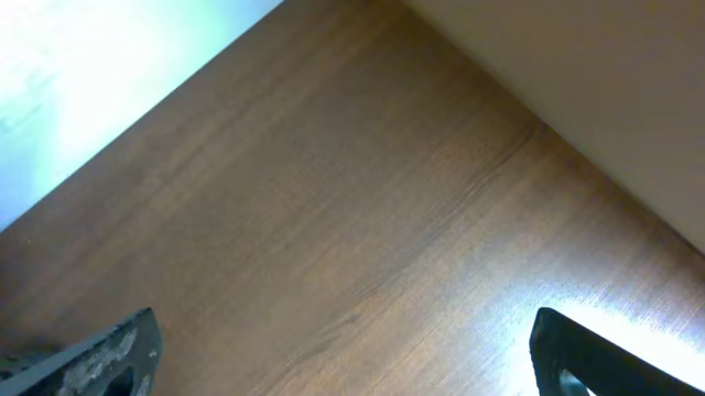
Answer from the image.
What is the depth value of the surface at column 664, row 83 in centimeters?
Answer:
about 33.9 centimetres
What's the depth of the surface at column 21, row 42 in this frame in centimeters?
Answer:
about 34.7 centimetres
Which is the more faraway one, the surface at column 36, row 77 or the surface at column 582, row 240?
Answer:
the surface at column 582, row 240
